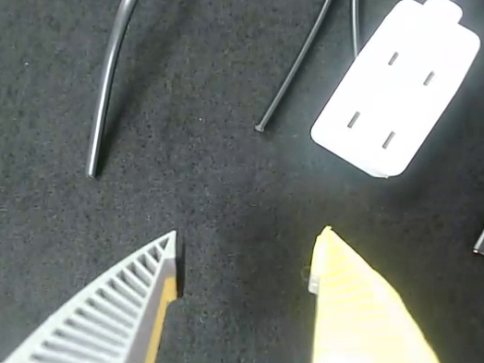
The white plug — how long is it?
approximately 5.8 cm
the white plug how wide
approximately 3.0 cm
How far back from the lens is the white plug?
approximately 12.7 cm
